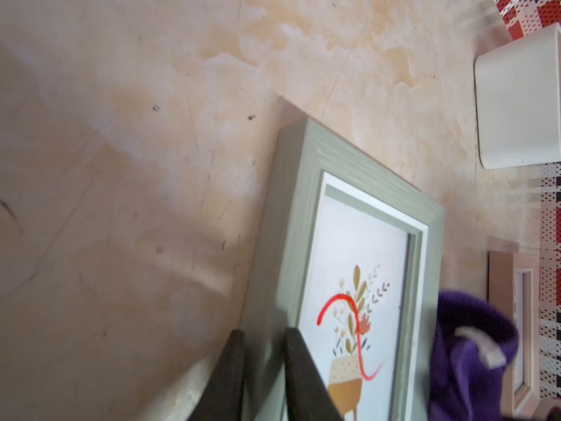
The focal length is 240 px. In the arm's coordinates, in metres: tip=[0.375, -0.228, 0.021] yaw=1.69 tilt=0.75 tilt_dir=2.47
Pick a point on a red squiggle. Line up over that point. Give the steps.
Red squiggle: at (358, 328)
Going straight down, the gripper lands at: (260, 340)
Error right in the image ≈ 0.068 m
Error up in the image ≈ -0.012 m, after correcting for the viewing angle (in raw pixels, the point is above the landing spot)
Image right, in the arm's axes = (cos(yaw), sin(yaw)) = (cos(1.69), sin(1.69)) = (-0.119, 0.993)
Image up, in the arm's axes = (-sin(yaw), cos(yaw)) = (-0.993, -0.119)
Move = error right × image right + error up × image up = 0.068 × (-0.119, 0.993) + (-0.012) × (-0.993, -0.119) = (0.004, 0.069) m
New position = tip + move = (0.375, -0.228) + (0.004, 0.069) = (0.379, -0.159) m
Distance to move = √(0.004² + 0.069²) = 0.069 m
Already lined up (within 0.02 m)? 0.069 ≥ 0.02, so no
